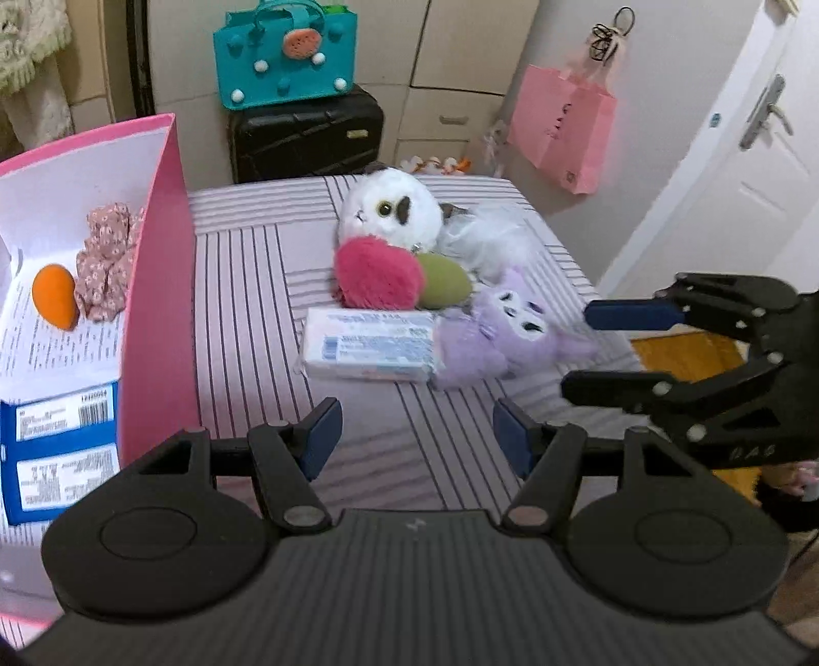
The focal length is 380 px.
1. Sorting the image centre and the teal bag seen at <284, 54> by x ascending, which comes first, the object or the centre?
(1) the object
(2) the centre
1
2. Were the photo reflected across its vertical midline, where would the floral fabric toy end up, right or left?
(1) left
(2) right
2
3. If the image were rotated 180 degrees, which side would the floral fabric toy be on, left or right?
(1) right
(2) left
1
